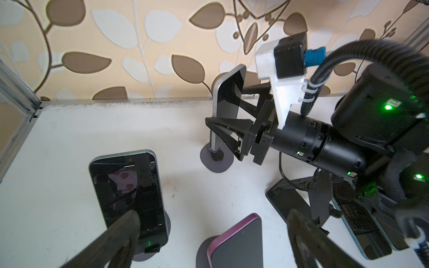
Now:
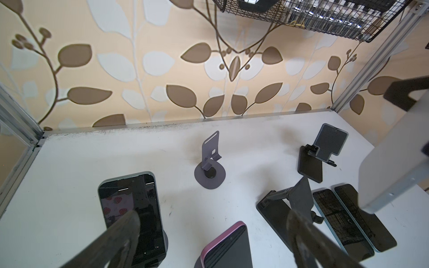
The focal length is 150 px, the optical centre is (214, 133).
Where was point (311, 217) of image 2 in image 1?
[328, 211]
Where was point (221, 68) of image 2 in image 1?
[235, 36]
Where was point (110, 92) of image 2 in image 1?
[110, 60]
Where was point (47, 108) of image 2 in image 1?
[41, 75]
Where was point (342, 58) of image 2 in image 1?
[377, 32]
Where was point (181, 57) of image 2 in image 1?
[190, 20]
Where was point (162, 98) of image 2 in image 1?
[167, 71]
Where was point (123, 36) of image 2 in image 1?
out of view
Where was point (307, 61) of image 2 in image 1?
[335, 34]
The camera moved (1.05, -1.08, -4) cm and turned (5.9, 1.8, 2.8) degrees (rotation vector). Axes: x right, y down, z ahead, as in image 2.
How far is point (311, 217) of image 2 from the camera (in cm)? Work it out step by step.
Same point in image 1: (328, 211)
Lens distortion: small, but non-square pixels can throw off triangulation
Estimated depth ≈ 31.0 cm
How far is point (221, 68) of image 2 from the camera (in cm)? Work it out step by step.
Same point in image 1: (235, 36)
Lens distortion: small, but non-square pixels can throw off triangulation
Estimated depth ≈ 46.3 cm
